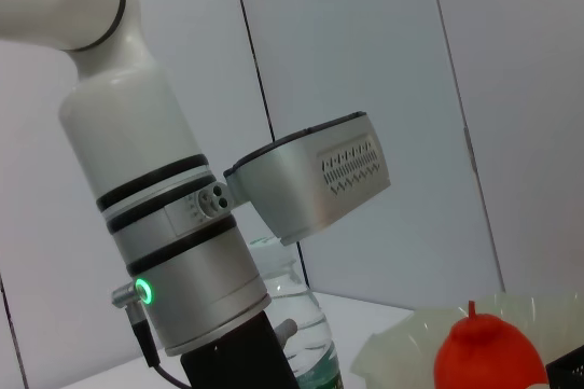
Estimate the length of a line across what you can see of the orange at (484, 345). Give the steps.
Real size ≈ 7.0 cm
Edges: (441, 345), (533, 345)
Apparent size = 533 − 441 = 92 px
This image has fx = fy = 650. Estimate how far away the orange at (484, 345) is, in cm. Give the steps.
Distance = focal length × real size / apparent size = 650 × 7.0 / 92 = 49.5 cm
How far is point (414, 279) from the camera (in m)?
0.796
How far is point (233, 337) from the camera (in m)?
0.324
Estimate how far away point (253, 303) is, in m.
0.334
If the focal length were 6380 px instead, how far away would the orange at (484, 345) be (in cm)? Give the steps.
Distance = focal length × real size / apparent size = 6380 × 7.0 / 92 = 485.4 cm
